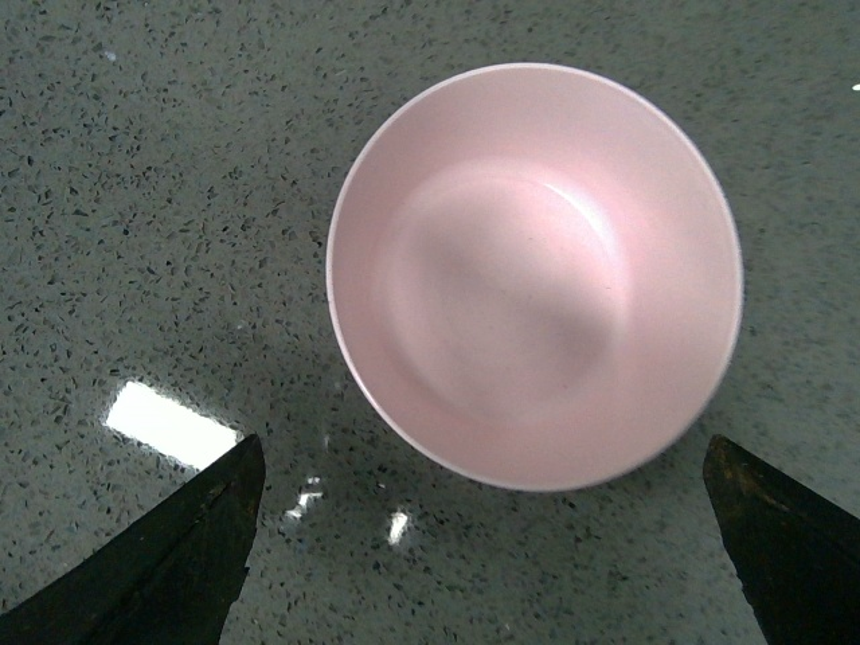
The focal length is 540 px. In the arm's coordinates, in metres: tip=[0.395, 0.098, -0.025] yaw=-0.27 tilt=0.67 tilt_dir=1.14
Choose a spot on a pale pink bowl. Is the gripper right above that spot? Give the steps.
Pale pink bowl: pixel (535, 274)
Where the gripper would land: (438, 434)
Offset right in the picture ≈ 0.040 m
Offset up in the picture ≈ 0.055 m
Picture right, in the arm's axes = (cos(yaw), sin(yaw)) = (cos(-0.27), sin(-0.27)) = (0.964, -0.267)
Picture up, in the arm's axes = (-sin(yaw), cos(yaw)) = (0.267, 0.964)
Move = offset right × picture right + offset up × picture up = 0.040 × (0.964, -0.267) + 0.055 × (0.267, 0.964) = (0.053, 0.042) m
Goal = tip + move = (0.395, 0.098) + (0.053, 0.042) = (0.448, 0.140) m
Distance to move = √(0.053² + 0.042²) = 0.068 m
Lined up (within 0.02 m)? 0.068 ≥ 0.02, so no
